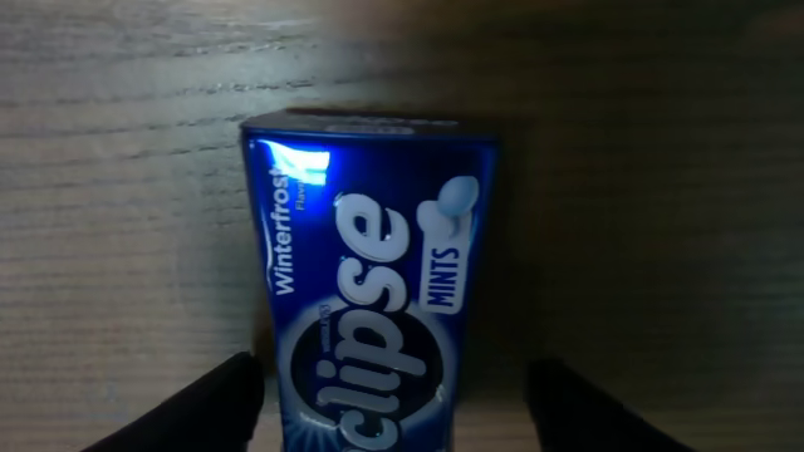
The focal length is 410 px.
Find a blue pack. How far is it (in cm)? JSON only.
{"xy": [369, 183], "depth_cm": 6.0}
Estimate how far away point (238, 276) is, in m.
0.087
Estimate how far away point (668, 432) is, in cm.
10.1
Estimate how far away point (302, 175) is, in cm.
6.0
